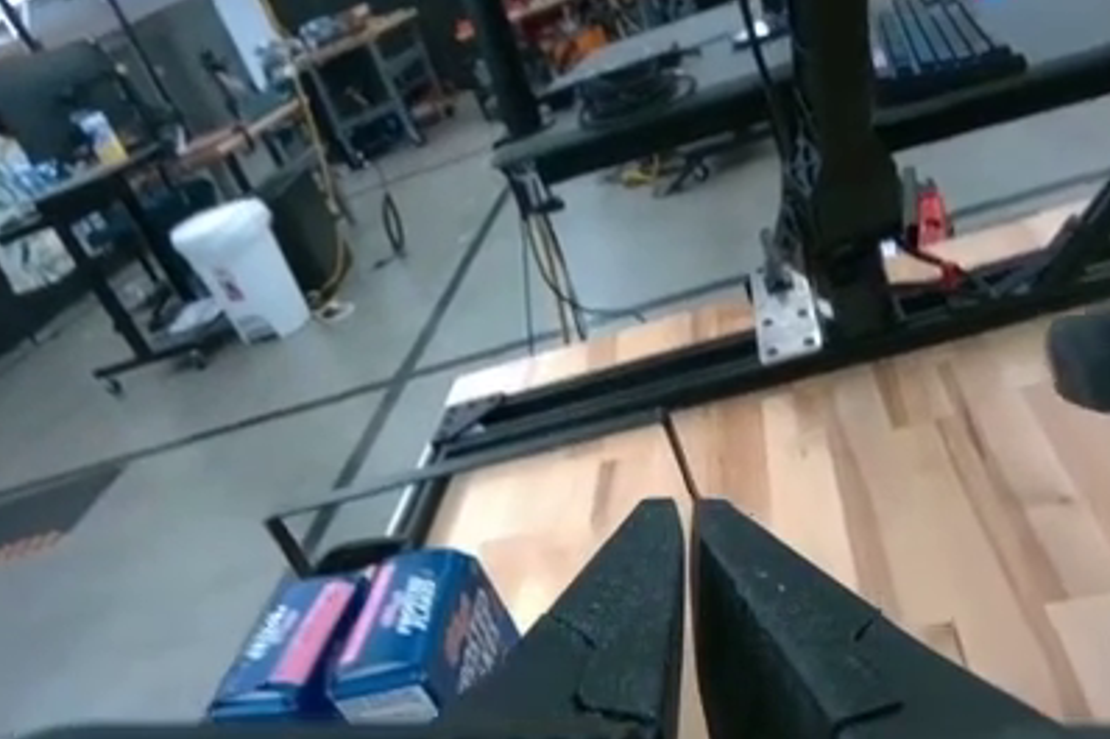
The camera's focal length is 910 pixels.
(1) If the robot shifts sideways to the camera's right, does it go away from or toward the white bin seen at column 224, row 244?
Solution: Away from
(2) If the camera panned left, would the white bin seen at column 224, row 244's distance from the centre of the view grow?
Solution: No
